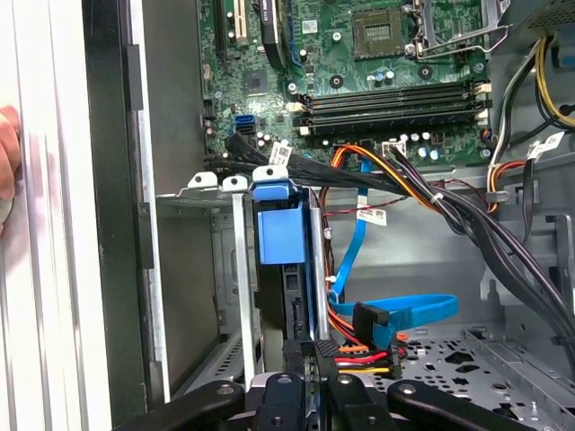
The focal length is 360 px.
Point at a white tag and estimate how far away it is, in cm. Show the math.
Location: (552, 143)
Opposite edges: (527, 155), (562, 136)
Apparent span = √((562 − 527)² + (155 − 136)²) = 40 px
Actual span ≈ 2.4 cm
Distance = focal length × actual span ÷ apparent span = 360 × 2.4 ÷ 40 = 21.6 cm
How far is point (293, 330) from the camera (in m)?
0.178
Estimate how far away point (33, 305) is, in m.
0.364
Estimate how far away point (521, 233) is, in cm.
23.9
